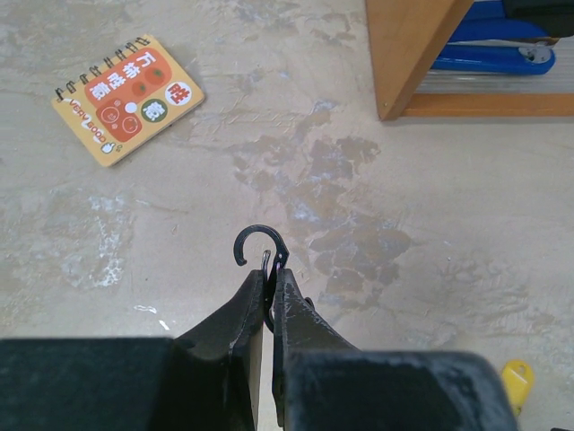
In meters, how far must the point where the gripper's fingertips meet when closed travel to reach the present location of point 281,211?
0.14

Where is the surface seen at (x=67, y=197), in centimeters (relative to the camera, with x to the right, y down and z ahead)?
(-18.4, -1.7, 28.4)

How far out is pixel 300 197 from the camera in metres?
0.29

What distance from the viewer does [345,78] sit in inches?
12.66

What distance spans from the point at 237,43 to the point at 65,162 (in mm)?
186

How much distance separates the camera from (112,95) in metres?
0.30

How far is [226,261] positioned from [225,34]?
21.5 cm

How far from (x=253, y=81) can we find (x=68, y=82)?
0.16 meters

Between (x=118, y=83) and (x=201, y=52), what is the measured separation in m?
0.08

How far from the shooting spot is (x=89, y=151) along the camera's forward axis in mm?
285

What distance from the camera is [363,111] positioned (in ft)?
1.03

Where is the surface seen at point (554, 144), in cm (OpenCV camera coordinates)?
(24.0, -6.8, 31.4)

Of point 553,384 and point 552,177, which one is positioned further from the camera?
point 552,177

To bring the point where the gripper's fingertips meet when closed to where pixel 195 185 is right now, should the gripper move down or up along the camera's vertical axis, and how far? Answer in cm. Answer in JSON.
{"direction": "up", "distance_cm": 5.2}

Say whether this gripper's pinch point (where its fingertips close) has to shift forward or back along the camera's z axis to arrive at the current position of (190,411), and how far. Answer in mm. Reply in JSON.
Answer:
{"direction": "back", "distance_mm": 106}

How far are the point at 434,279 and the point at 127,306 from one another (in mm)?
242

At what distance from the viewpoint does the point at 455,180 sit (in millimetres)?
302

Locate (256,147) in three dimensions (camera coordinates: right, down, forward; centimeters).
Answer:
(-3.0, -6.1, 30.2)

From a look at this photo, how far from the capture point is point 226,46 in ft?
1.07

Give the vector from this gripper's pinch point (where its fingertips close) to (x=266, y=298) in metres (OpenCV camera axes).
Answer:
(0.000, 0.003, -0.029)

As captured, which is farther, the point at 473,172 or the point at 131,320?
the point at 473,172

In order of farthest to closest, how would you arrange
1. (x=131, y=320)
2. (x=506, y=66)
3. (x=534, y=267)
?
(x=506, y=66), (x=534, y=267), (x=131, y=320)

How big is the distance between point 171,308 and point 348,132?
0.21 m

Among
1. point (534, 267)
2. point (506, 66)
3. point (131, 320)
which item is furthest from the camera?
point (506, 66)

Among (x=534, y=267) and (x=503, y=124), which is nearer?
(x=534, y=267)

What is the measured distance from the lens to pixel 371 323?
0.27 metres

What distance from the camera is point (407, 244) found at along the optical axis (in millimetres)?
286
